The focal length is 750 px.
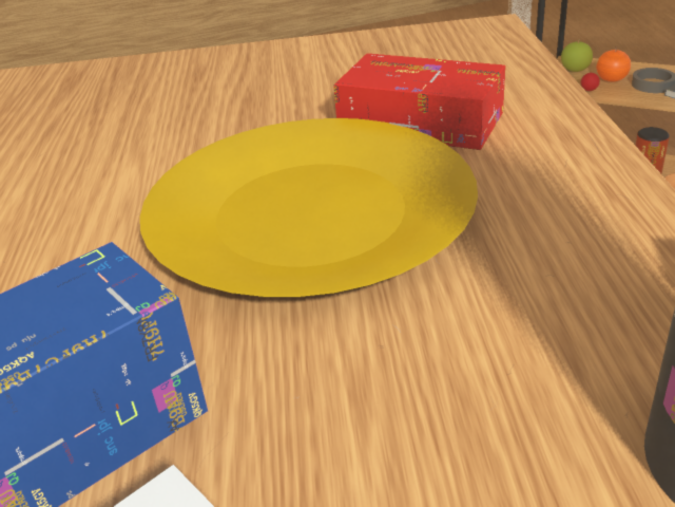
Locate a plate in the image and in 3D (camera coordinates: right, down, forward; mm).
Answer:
(308, 207), at (-21, -33, 538)

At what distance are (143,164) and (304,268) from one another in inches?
8.64

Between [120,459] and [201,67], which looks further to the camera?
[201,67]

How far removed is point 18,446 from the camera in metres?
0.32

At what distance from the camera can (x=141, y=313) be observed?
336 mm

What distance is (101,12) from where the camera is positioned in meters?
2.67

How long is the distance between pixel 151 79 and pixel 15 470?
532mm

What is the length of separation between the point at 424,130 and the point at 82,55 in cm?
242.6

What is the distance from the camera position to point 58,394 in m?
0.32

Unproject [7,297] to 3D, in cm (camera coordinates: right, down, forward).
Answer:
(-15.6, 2.1, 35.4)

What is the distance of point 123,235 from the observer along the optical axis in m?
0.54

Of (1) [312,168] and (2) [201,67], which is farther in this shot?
(2) [201,67]

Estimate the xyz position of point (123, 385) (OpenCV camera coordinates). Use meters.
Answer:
(-0.098, 0.060, 0.344)

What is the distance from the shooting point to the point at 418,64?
635mm

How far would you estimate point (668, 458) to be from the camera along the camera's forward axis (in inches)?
12.57

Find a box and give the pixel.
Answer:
(425, 96)

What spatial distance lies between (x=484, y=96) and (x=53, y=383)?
38.9cm

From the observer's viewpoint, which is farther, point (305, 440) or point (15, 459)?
point (305, 440)

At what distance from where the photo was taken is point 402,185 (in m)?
0.55
